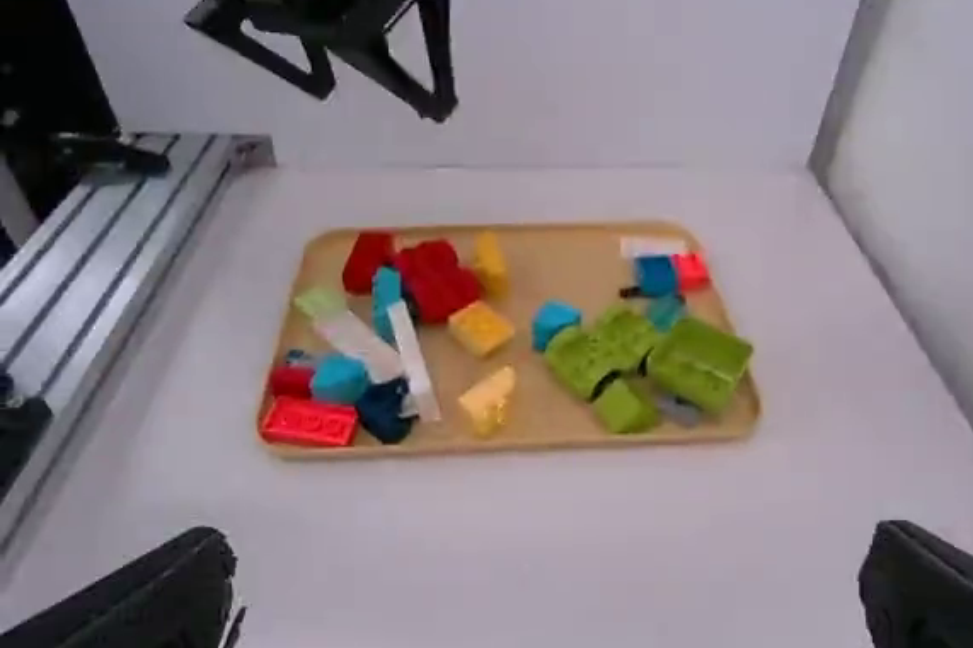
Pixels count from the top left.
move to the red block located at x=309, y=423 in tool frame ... left by 17.5 cm, down by 20.8 cm, forward by 33.0 cm
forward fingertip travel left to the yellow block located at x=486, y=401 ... 33.3 cm
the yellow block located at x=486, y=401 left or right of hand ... left
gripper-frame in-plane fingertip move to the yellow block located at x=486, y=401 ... left by 4.6 cm, down by 19.1 cm
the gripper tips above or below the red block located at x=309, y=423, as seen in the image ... below
